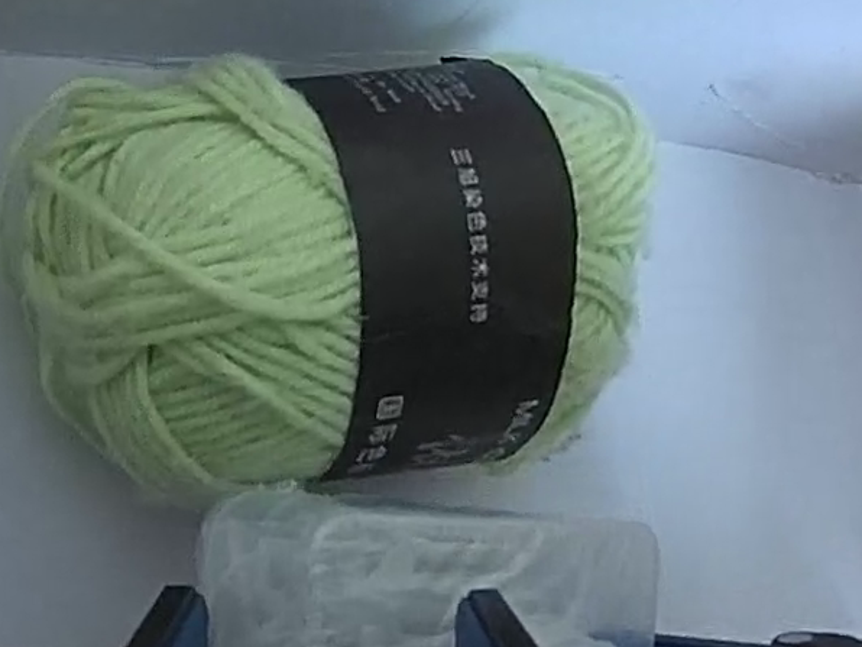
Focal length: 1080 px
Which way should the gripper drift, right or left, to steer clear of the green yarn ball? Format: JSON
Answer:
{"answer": "right"}
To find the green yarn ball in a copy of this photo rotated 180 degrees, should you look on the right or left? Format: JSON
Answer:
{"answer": "right"}
